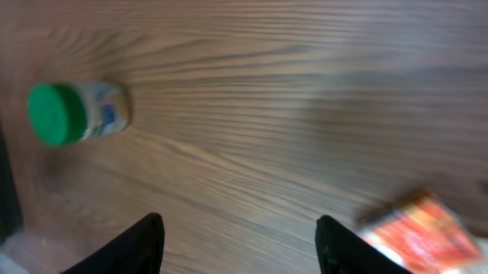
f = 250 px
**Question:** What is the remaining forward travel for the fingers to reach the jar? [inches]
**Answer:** 6.6 in

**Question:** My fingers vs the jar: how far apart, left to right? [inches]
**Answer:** 6.7 in to the left

